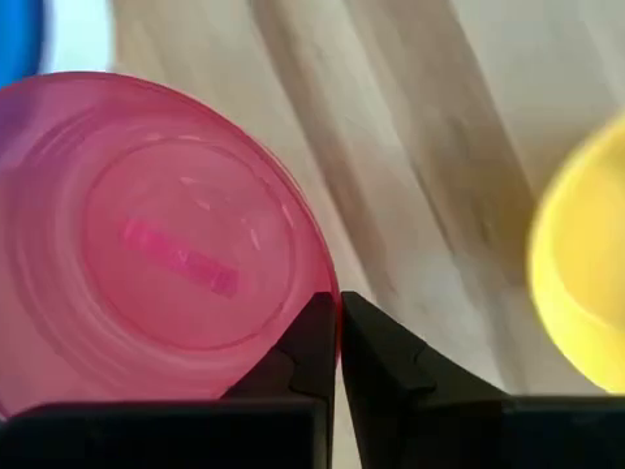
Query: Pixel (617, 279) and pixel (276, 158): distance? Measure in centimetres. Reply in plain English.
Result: About 17.0 centimeters, straight-line.
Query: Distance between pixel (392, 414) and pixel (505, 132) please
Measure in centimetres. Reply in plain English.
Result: The distance is about 16.8 centimeters.
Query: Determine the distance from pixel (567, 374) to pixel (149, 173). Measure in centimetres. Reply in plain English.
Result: 20.7 centimeters
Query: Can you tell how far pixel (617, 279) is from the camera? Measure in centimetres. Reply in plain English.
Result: It's 18.9 centimeters away.
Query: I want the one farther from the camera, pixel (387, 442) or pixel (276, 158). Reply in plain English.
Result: It's pixel (276, 158).
